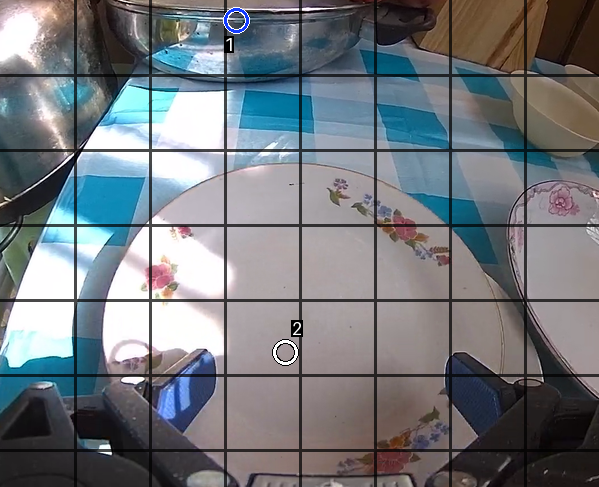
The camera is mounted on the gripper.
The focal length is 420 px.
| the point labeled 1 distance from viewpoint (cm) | 25.5 |
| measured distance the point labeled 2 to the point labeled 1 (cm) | 21.7 |
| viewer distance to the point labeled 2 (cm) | 17.6 |
